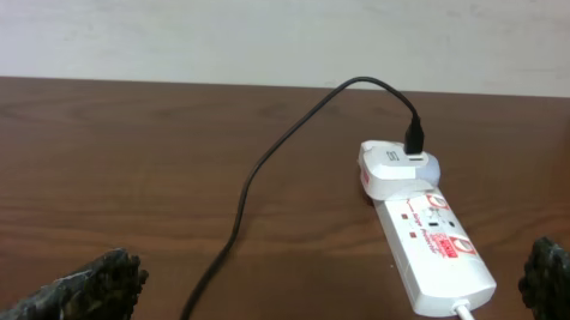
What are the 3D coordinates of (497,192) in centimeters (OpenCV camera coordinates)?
(23.3, 3.6, 40.8)

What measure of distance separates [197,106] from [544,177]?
0.454m

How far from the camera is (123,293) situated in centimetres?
9.4

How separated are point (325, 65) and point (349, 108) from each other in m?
0.086

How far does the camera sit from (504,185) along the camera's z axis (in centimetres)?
42.1

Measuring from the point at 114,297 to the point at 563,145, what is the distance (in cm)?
59.2

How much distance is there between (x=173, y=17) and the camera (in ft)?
1.820

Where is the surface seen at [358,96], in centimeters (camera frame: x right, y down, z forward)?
(11.6, -10.0, 60.2)

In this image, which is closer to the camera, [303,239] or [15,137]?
[303,239]

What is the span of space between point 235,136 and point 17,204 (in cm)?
22.3

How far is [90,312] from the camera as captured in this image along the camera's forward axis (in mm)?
82

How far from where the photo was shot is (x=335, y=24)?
56.8cm

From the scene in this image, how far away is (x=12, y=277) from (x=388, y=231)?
0.291m

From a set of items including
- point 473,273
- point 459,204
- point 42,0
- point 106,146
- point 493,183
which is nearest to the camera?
point 473,273

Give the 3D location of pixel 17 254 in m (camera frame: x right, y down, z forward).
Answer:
(-0.205, 0.073, 0.323)

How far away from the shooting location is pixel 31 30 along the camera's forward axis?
559mm

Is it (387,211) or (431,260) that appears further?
(387,211)

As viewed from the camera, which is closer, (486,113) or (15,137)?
(15,137)

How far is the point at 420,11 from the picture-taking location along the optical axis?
56.1cm

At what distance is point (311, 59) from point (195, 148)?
0.245 metres

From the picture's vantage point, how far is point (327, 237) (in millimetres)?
346

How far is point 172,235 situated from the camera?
343 mm

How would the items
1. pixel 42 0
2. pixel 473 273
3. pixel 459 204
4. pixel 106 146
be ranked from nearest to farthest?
pixel 473 273, pixel 459 204, pixel 106 146, pixel 42 0
